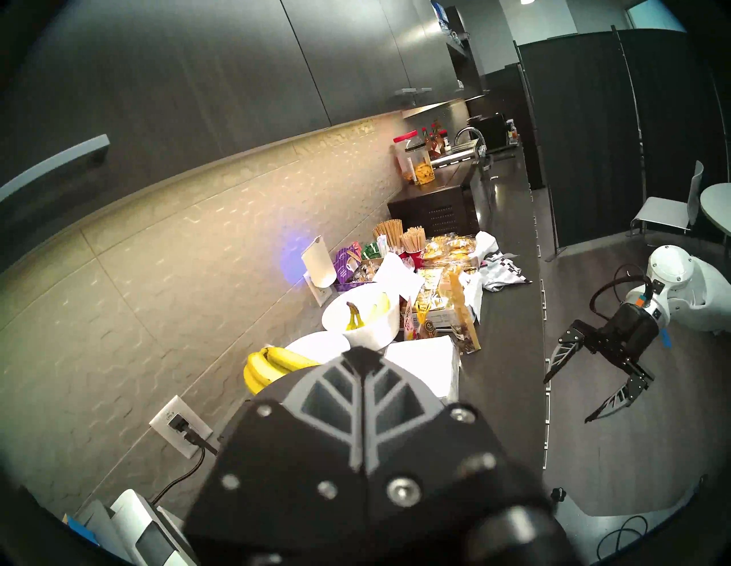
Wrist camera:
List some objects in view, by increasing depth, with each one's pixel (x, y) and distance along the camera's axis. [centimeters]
- white power outlet: [176, 406], 48.5 cm
- yellow banana: [263, 372], 53.2 cm
- yellow banana: [252, 384], 54.1 cm
- yellow banana: [289, 360], 56.3 cm
- white box: [435, 361], 62.0 cm
- white bowl: [322, 347], 65.5 cm
- white bowl: [377, 335], 69.0 cm
- white box: [442, 318], 77.8 cm
- yellow banana: [381, 307], 79.6 cm
- white power outlet: [321, 295], 86.3 cm
- black and white cloth: [497, 270], 93.2 cm
- purple snack bag: [346, 263], 95.0 cm
- cup of wooden sticks: [413, 240], 113.8 cm
- cup of wooden sticks: [393, 228], 116.7 cm
- plastic jar with red lid: [401, 142], 132.3 cm

